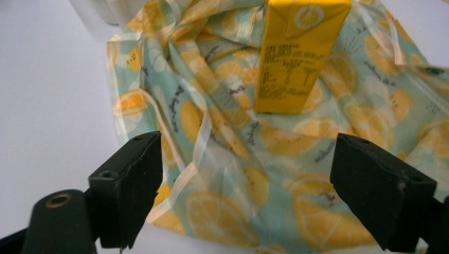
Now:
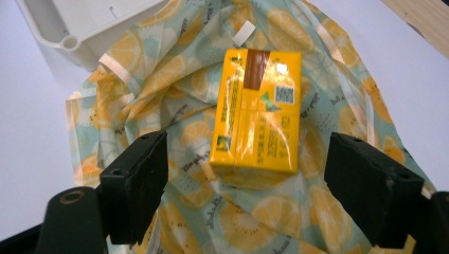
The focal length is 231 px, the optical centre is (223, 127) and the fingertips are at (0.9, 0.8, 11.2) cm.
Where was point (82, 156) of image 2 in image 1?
[120, 91]
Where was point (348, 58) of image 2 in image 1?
out of view
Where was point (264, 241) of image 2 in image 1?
[309, 146]
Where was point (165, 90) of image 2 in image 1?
[201, 25]
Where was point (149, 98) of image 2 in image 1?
[188, 28]
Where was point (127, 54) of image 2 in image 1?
out of view
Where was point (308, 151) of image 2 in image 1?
[338, 78]
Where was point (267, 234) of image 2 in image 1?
[311, 140]
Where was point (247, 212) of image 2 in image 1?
[286, 130]
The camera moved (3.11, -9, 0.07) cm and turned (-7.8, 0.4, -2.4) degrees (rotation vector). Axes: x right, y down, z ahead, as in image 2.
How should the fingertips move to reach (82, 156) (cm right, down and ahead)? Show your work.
In image 1: (120, 91)
Lens distortion: small
Without the rotation = (120, 91) rotated by (7.8, -0.4, 2.4) degrees = (117, 53)
Shift in y = 53 - 156 = -103 px
Pixels from centre = 53 - 127 = -74 px
Depth = (focal length * move down - pixels from centre * move ahead) / shift = (231 * (-9) - (-74) * 0.07) / (-103) = (-2079 - (-5.18)) / (-103) = -2073.82 / (-103) = 20.1 cm
Right of the camera ~ -12.5 cm
Down from the camera ~ 2.5 cm
Offset = (right, down, depth) - fingertips = (-12.5, 2.5, 20.1) - (0.9, 0.8, 11.2) = (-13.4, 1.7, 8.9) cm
Is that point where the fingertips would close? no
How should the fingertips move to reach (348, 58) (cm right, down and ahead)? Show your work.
In image 1: out of view, so can't triangulate
Depth by eye ~ 20.7 cm
Right of the camera ~ 11.4 cm
Down from the camera ~ -6.3 cm
Offset = (right, down, depth) - fingertips = (11.4, -6.3, 20.7) - (0.9, 0.8, 11.2) = (10.5, -7.1, 9.5) cm
Is that point where the fingertips would close? no
